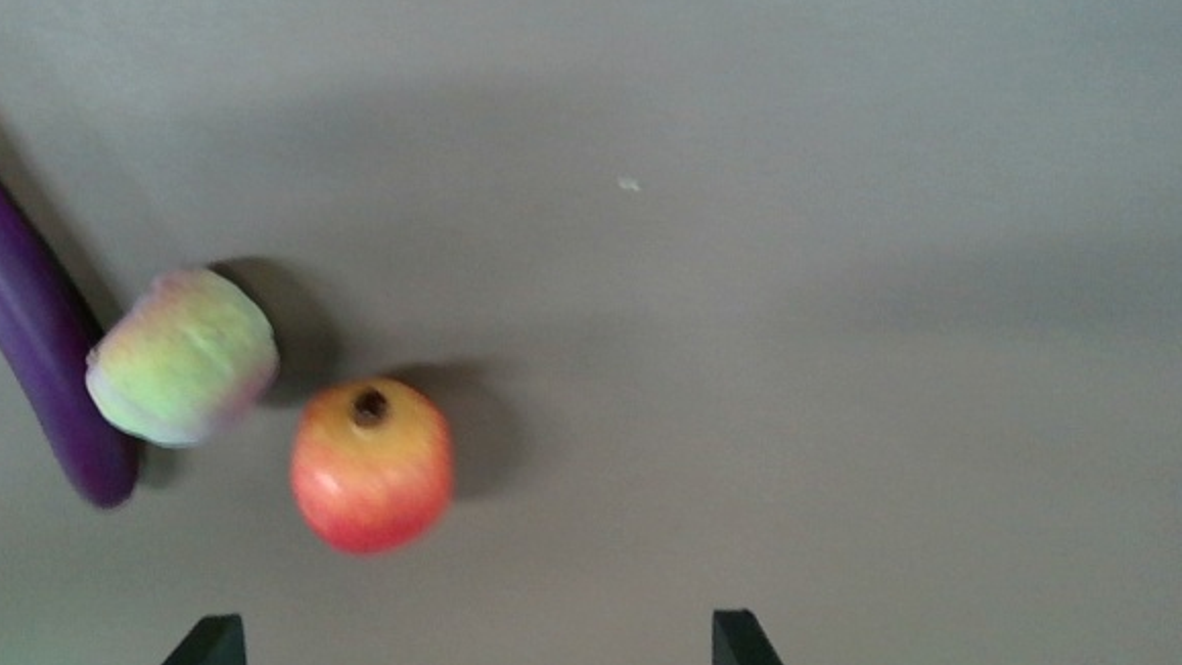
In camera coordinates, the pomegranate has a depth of 33.3 centimeters.
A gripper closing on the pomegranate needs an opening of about 6.8 centimeters.
